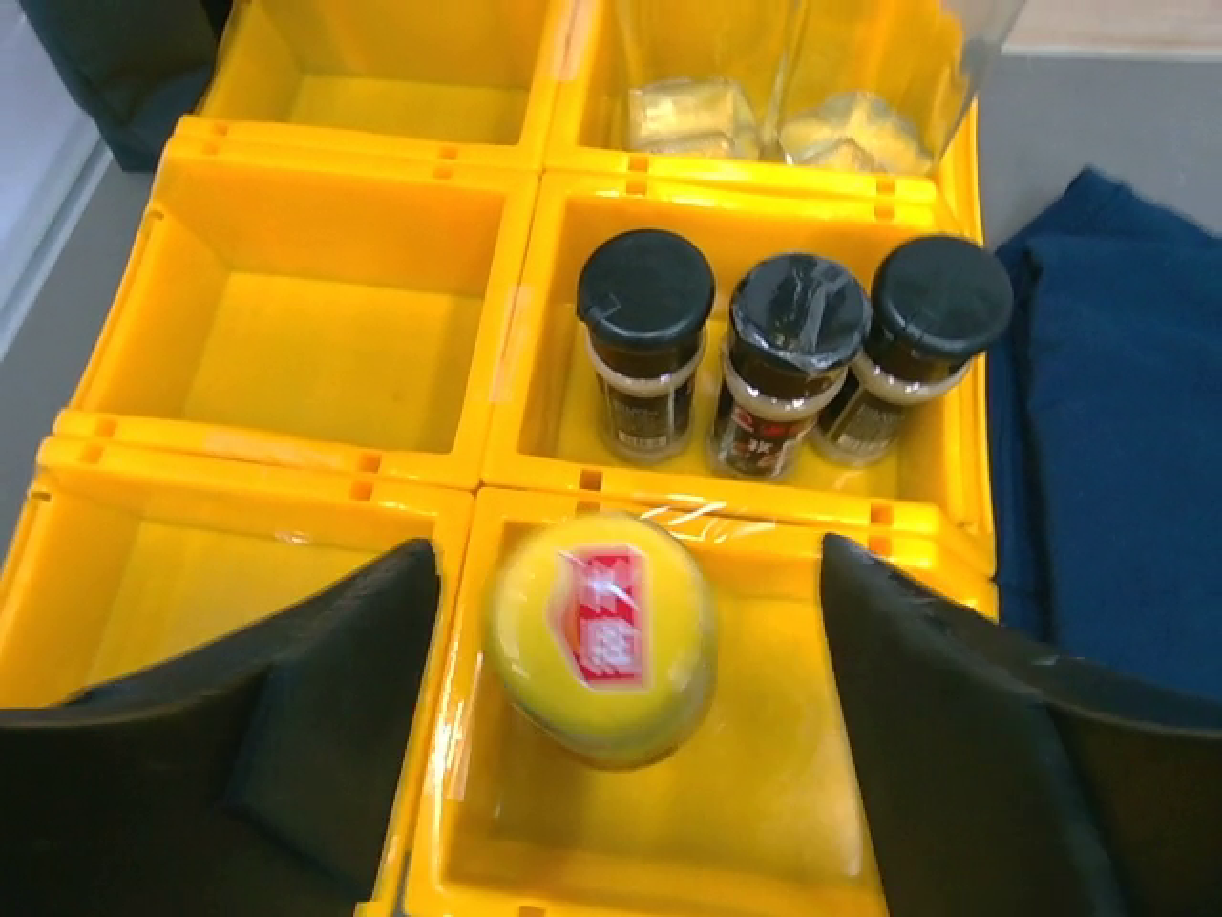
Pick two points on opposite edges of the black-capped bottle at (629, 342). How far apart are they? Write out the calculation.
Real size ≈ 3.7 cm
Opposite edges: (589, 336), (702, 355)
Size in pixels = √((702 − 589)² + (355 − 336)²) = 115 px
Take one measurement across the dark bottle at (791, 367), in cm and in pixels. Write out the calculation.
Real size ≈ 3.8 cm
Opposite edges: (722, 357), (844, 376)
Size in pixels = √((844 − 722)² + (376 − 357)²) = 123 px
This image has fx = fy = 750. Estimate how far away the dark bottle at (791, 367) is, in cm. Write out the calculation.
Depth = focal length × real size / size in pixels = 750 × 3.8 / 123 = 23.2 cm
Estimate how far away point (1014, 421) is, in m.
0.294
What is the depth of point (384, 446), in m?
0.314
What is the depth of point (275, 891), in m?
0.084
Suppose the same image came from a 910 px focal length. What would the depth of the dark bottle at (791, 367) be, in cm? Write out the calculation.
Depth = focal length × real size / size in pixels = 910 × 3.8 / 123 = 28.1 cm
